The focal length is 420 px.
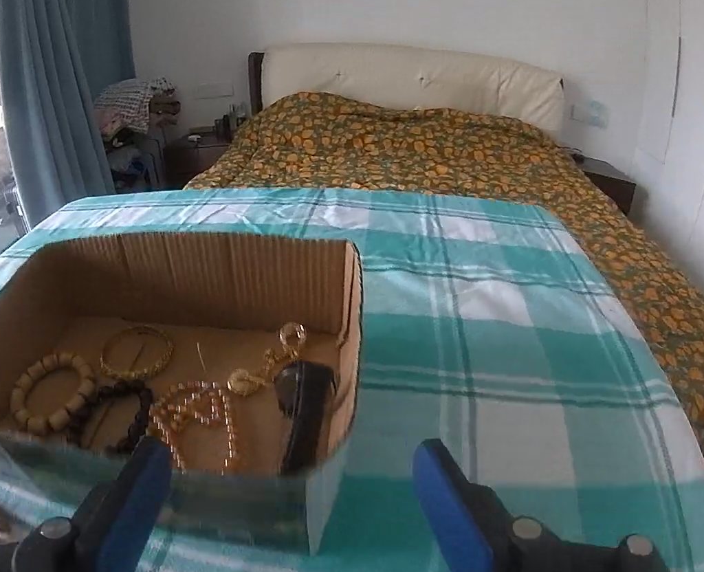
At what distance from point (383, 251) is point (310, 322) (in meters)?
0.18

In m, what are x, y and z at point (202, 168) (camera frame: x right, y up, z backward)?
(-0.834, 0.693, -2.255)

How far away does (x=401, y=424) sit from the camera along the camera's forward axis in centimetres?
28.4

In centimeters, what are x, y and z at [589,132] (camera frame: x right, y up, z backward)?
(148.5, 96.3, -218.9)

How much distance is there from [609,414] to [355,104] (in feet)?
6.55

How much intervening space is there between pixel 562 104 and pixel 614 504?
2355 millimetres

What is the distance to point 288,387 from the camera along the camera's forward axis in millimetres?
257

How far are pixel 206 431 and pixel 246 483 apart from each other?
12.1 centimetres

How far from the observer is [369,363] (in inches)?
13.21

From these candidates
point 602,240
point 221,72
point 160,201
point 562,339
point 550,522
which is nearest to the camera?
point 550,522

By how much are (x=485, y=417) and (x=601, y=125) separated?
8.590ft

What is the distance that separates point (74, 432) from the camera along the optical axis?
24.2 cm

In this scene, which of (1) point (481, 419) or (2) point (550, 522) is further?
(1) point (481, 419)

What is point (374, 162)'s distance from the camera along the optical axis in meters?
1.73

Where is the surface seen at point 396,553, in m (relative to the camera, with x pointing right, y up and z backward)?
(0.030, -0.148, -0.204)

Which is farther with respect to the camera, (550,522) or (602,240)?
(602,240)

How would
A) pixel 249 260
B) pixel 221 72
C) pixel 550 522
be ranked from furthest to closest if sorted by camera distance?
pixel 221 72, pixel 249 260, pixel 550 522

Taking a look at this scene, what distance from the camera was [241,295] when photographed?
0.34m

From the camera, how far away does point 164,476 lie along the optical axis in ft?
0.31

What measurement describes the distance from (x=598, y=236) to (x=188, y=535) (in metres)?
1.43

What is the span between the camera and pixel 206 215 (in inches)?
22.69

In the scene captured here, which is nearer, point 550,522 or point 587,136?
point 550,522

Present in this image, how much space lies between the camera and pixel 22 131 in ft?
4.15
